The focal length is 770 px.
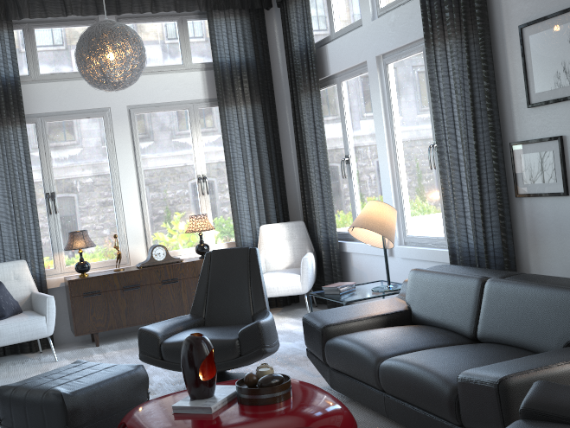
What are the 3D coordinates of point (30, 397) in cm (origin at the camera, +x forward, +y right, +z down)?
(366, -123, 89)

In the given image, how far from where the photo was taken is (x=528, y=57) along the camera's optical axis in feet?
14.3

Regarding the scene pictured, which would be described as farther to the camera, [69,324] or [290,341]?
[69,324]

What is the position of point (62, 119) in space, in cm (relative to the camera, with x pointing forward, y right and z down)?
(683, -201, -85)

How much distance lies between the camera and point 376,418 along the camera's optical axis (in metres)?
3.80

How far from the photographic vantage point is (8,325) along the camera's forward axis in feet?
19.4

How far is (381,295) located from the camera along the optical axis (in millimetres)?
4997

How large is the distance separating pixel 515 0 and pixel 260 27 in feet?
11.3

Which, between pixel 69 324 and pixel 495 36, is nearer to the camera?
pixel 495 36

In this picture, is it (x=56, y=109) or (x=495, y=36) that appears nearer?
(x=495, y=36)

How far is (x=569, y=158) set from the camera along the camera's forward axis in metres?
4.17

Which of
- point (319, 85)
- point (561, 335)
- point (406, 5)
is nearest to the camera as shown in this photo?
point (561, 335)

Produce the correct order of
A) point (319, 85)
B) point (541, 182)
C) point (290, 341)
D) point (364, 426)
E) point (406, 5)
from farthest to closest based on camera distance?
point (319, 85), point (290, 341), point (406, 5), point (541, 182), point (364, 426)

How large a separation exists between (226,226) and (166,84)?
4.84 feet

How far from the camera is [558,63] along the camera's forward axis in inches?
163

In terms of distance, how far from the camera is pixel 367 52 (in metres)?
6.07

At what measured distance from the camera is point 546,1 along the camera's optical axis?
418 centimetres

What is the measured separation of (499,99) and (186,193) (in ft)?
11.4

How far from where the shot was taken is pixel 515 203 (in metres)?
4.64

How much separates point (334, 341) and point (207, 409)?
1124 millimetres

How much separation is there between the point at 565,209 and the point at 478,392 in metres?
1.71

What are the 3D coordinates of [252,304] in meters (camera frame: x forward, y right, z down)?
(4.95, -0.21, 0.59)

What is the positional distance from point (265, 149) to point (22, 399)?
4.17 meters
